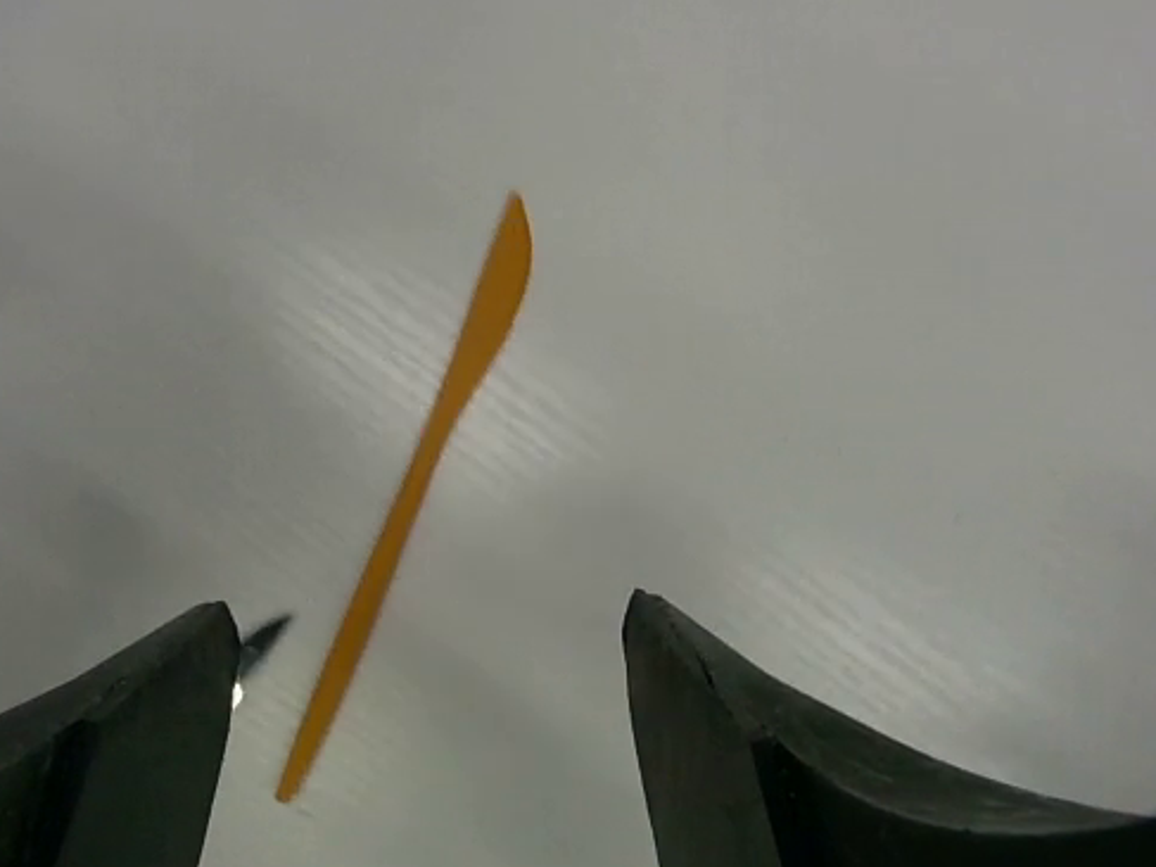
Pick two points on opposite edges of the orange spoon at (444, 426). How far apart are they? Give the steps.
Physical size ≈ 18.2 cm
Edges: (303, 785), (526, 219)
Size in pixels = √((526 - 303)² + (785 - 219)²) = 608 px
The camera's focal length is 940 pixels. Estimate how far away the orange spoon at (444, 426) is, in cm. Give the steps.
Depth = focal length × physical size / size in pixels = 940 × 18.2 / 608 = 28.1 cm
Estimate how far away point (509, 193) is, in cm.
27.8
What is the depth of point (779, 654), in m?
0.27
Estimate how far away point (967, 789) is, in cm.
7.2
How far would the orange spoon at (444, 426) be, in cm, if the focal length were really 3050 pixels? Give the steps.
Depth = focal length × physical size / size in pixels = 3050 × 18.2 / 608 = 91.3 cm
